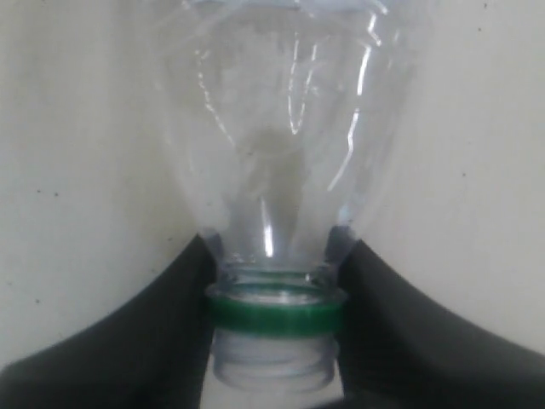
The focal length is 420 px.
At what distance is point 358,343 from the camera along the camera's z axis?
0.093 m

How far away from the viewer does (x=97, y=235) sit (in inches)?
5.29

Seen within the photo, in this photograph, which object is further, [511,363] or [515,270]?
[515,270]

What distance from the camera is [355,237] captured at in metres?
0.137

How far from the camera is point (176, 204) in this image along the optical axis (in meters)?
0.137

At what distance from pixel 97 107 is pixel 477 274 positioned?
0.134 meters

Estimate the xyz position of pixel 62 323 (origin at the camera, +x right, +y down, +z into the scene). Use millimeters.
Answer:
(-66, 44, 134)

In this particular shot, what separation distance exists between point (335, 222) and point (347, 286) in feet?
0.120

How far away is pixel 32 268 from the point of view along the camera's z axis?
0.438ft

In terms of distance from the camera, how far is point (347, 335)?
0.101 metres

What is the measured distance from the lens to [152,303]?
3.35 inches

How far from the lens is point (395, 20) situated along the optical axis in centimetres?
13.5

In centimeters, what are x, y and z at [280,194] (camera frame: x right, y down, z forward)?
(0.3, 0.3, 13.6)

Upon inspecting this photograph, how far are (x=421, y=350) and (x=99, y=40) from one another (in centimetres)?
12.7

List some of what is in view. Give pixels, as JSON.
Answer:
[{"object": "plastic water bottle", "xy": [281, 129]}]

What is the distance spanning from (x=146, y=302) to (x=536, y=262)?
0.402 ft

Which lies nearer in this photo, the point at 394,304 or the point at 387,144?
the point at 394,304

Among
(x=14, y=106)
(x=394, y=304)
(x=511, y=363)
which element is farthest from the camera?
(x=14, y=106)
